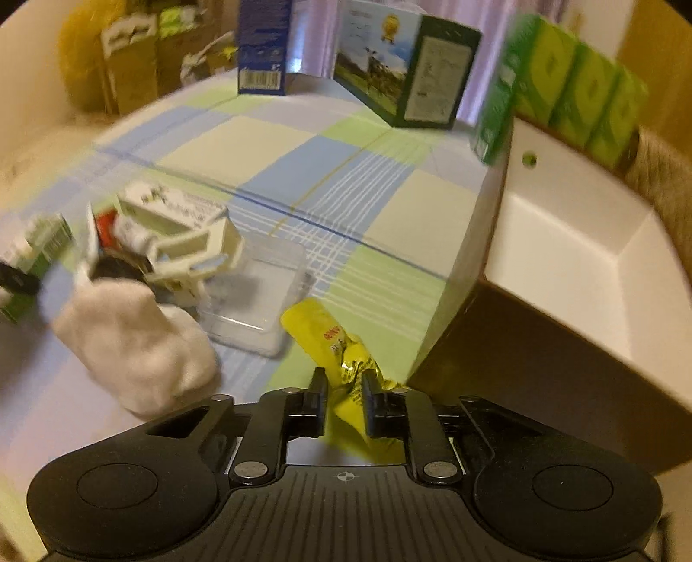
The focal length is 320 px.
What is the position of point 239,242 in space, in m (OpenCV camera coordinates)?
(-0.074, -0.040, 0.215)

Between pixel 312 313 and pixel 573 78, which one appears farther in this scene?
pixel 573 78

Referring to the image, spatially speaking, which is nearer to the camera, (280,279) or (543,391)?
(543,391)

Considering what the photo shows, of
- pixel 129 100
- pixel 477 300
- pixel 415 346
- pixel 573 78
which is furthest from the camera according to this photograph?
pixel 129 100

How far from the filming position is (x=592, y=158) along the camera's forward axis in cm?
29.6

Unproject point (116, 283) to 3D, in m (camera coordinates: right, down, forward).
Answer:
(-0.120, -0.008, 0.139)

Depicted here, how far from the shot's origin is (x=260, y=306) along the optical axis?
239 millimetres

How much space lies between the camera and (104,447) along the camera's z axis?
52 mm

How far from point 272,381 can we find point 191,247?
111 millimetres

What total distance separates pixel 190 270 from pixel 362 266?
0.143 metres

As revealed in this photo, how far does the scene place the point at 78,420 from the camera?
6.11 inches

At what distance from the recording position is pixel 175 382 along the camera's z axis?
6.40 inches

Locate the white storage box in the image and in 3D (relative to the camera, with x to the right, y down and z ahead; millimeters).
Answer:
[575,268], at (287, -38, 329)

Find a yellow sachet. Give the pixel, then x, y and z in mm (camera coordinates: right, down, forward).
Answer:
[333, 337], at (-6, 17, 146)

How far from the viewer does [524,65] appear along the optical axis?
12.00 inches

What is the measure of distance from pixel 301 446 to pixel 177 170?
0.340m

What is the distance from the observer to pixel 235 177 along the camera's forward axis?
0.335 metres

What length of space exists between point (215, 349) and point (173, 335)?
1.95 inches

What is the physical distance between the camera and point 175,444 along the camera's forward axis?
0.060 metres
